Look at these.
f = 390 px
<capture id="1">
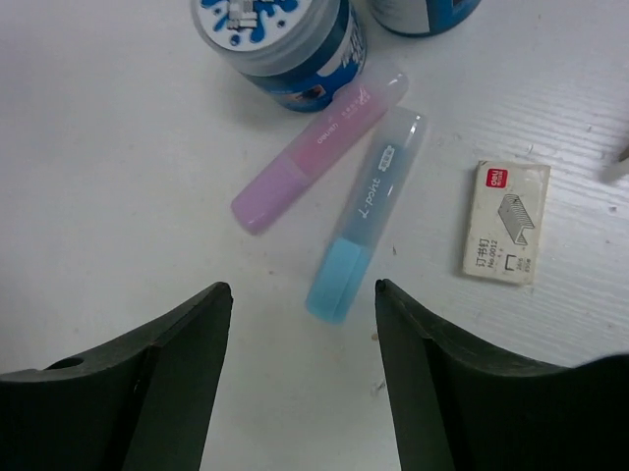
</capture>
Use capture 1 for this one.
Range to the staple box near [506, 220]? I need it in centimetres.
About 17.7cm
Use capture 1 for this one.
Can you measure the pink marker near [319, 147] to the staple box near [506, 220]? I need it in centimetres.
About 9.9cm
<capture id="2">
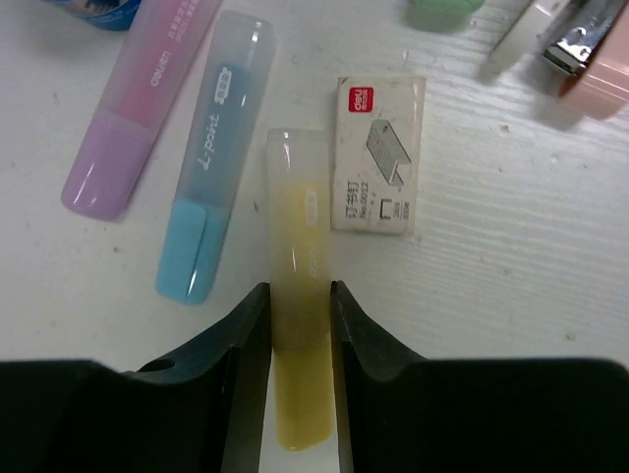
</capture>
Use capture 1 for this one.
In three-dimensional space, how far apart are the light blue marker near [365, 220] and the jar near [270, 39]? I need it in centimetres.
About 9.5cm
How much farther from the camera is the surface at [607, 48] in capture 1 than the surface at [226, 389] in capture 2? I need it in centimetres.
10.7cm
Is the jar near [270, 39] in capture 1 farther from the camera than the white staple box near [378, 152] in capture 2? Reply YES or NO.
YES
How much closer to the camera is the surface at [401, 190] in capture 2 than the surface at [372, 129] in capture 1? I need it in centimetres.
7.5cm
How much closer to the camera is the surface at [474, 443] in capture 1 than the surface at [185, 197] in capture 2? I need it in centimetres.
9.5cm
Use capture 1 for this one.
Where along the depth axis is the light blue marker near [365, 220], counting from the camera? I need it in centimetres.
About 19.9cm
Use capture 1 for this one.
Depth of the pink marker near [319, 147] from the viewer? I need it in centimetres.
About 20.7cm
